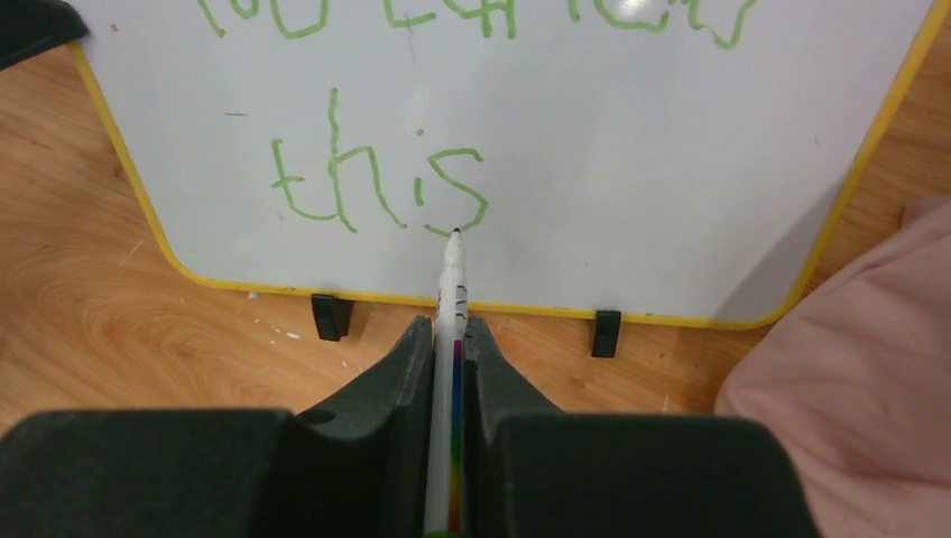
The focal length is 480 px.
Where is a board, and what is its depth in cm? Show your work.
Location: (635, 137)
Opposite edges: (123, 164), (866, 164)
Span in pixels = 866 - 123 = 743 px
Physical span ≈ 34.6 cm
Depth = focal length * physical span / span in pixels = 480 * 34.6 / 743 = 22.4 cm
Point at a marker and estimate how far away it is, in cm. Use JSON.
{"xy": [444, 475], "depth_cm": 9.9}
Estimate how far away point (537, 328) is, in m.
0.29
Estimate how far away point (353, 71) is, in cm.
20.4
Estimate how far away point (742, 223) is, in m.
0.22
